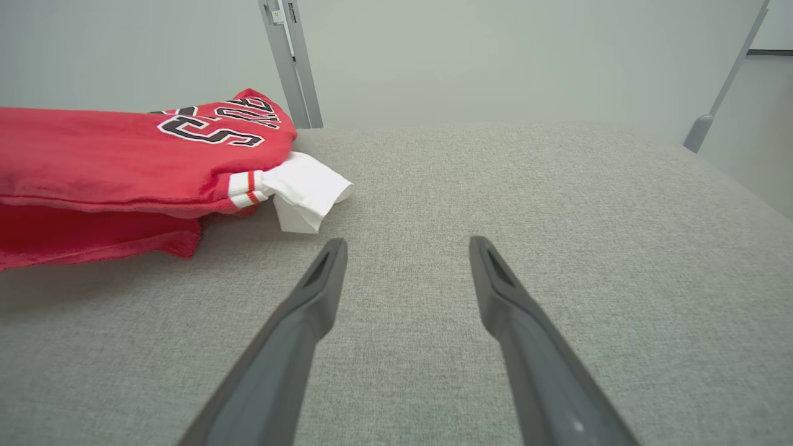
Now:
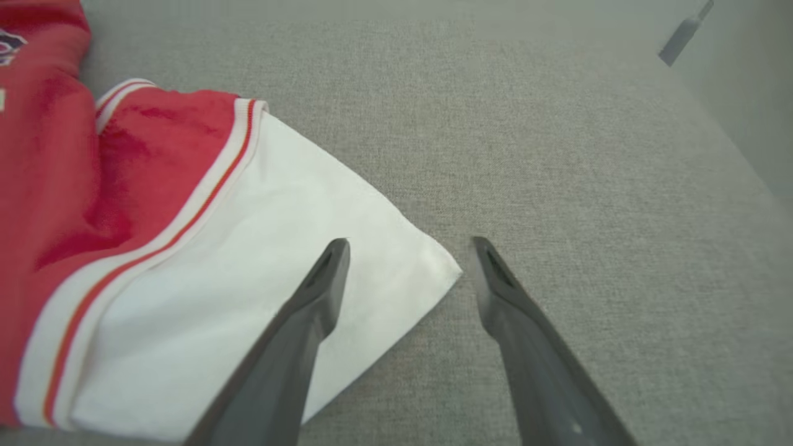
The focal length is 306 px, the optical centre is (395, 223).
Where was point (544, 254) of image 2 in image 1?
[625, 255]
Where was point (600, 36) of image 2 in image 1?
[627, 133]
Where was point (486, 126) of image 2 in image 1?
[562, 187]
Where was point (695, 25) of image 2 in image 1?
[709, 121]
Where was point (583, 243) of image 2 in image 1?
[651, 249]
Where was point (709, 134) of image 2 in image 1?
[728, 187]
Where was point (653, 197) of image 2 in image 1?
[694, 223]
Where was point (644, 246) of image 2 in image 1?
[695, 251]
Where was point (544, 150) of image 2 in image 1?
[607, 199]
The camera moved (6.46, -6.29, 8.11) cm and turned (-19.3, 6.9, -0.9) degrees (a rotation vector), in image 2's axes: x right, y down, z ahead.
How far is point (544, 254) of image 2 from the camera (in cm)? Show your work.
In image 1: (625, 255)
Lens distortion: small
Without the rotation = (625, 255) rotated by (19.3, -6.9, 0.9) degrees = (576, 155)
Shift in y = 155 - 254 = -99 px
Pixels from centre = 155 - 223 = -68 px
Depth = (focal length · move down - pixels from centre · move ahead) / shift = (306 · (-6.29) - (-68) · 8.11) / (-99) = (-1924.74 - (-551.48)) / (-99) = -1373.26 / (-99) = 13.9 cm
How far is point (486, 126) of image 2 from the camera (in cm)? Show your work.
In image 1: (562, 187)
Lens distortion: small
Without the rotation = (562, 187) rotated by (19.3, -6.9, 0.9) degrees = (532, 82)
Shift in x = 532 - 486 = 46 px
Pixels from centre = 532 - 395 = 137 px
Depth = (focal length · move right - pixels from centre · move ahead) / shift = (306 · 6.46 - 137 · 8.11) / 46 = (1976.76 - 1111.07) / 46 = 865.69 / 46 = 18.8 cm
